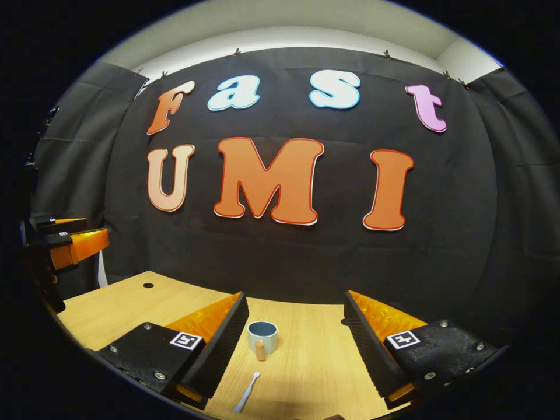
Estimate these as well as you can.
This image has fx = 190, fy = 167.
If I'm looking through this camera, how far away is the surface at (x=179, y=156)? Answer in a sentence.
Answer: From the viewpoint of this photo, the surface at (x=179, y=156) is 64.0 cm away.
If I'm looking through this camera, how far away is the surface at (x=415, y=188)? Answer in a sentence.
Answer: From the viewpoint of this photo, the surface at (x=415, y=188) is 50.4 cm away.
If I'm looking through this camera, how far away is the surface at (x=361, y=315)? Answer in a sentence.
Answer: From the viewpoint of this photo, the surface at (x=361, y=315) is 9.4 cm away.
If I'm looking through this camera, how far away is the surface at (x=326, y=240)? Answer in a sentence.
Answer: From the viewpoint of this photo, the surface at (x=326, y=240) is 57.3 cm away.
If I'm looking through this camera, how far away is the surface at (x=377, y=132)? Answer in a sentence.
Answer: From the viewpoint of this photo, the surface at (x=377, y=132) is 51.5 cm away.
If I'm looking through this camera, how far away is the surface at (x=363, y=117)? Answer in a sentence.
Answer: From the viewpoint of this photo, the surface at (x=363, y=117) is 51.8 cm away.
